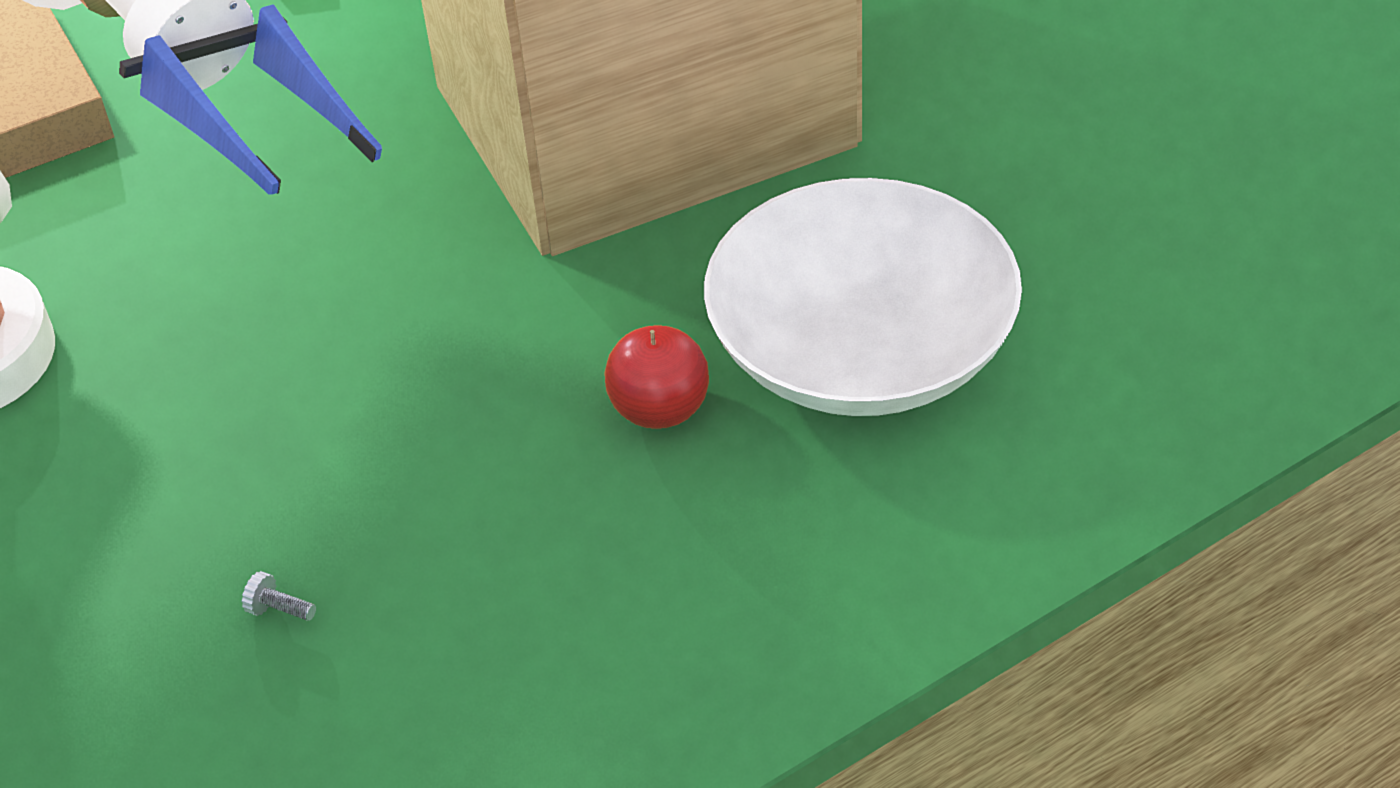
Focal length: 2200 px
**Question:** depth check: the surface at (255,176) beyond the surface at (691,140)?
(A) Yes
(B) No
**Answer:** B

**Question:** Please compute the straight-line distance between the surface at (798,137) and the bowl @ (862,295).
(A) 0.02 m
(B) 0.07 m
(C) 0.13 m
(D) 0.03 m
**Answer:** C

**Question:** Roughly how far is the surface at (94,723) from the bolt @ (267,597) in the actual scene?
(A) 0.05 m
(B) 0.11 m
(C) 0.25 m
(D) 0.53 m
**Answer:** B

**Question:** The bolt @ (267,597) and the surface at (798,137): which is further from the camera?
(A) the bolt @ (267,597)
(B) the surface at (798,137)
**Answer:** B

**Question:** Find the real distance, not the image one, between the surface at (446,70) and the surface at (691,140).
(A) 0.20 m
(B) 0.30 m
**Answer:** A

